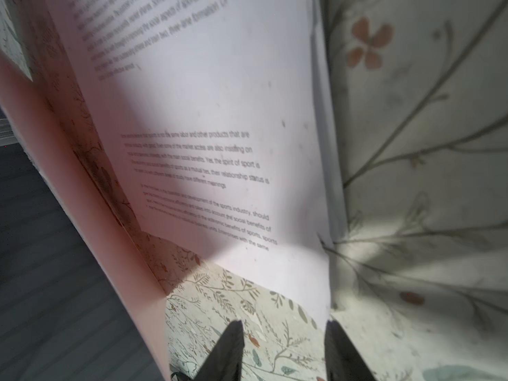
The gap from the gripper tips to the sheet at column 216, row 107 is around 10 centimeters.
